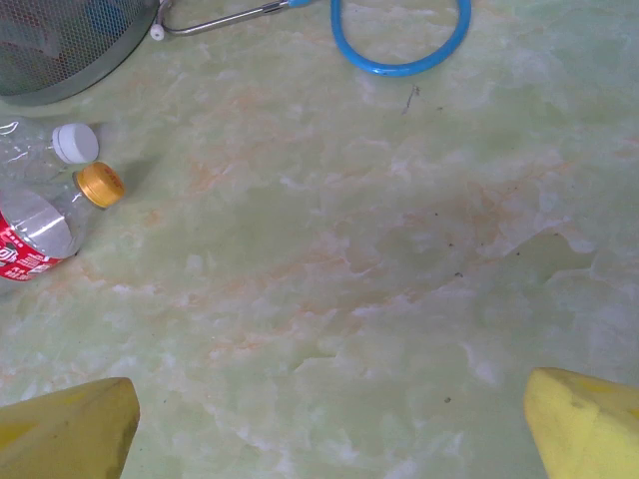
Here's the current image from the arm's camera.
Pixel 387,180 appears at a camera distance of 26.6 centimetres.
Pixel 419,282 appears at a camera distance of 23.8 centimetres.
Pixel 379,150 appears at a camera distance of 27.5 centimetres.
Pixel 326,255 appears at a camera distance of 25.7 centimetres.
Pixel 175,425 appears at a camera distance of 24.0 centimetres.
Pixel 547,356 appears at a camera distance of 21.0 centimetres.
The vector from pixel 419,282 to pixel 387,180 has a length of 7.4 centimetres.
